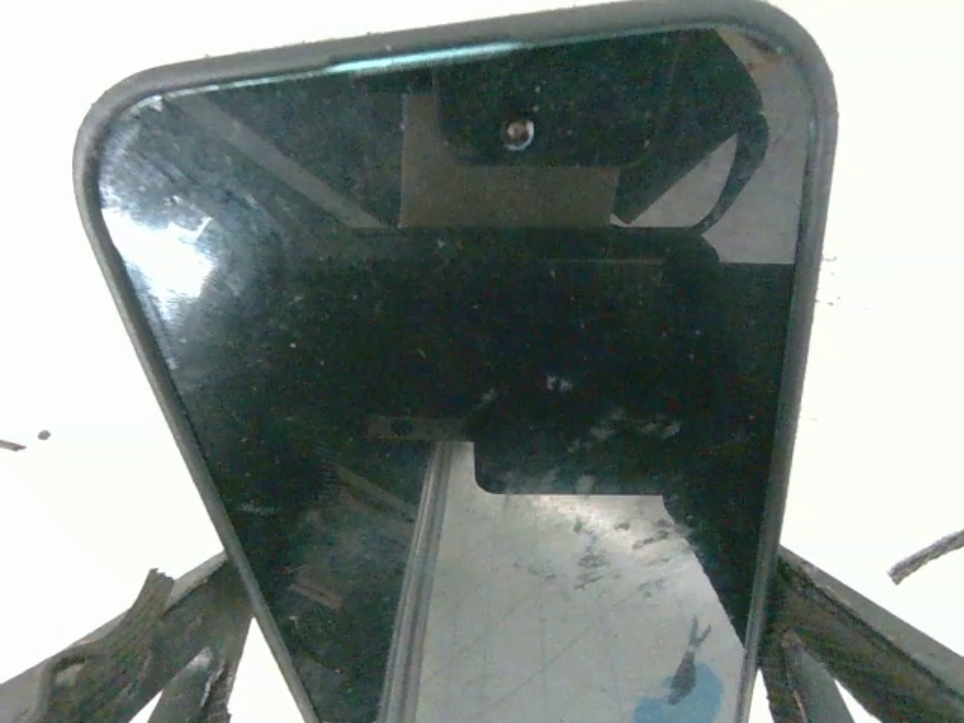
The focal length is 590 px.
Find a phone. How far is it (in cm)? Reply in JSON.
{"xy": [463, 286], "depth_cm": 7.2}
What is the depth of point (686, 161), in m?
0.065
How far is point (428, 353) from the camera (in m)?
0.075
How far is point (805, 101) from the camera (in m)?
0.063
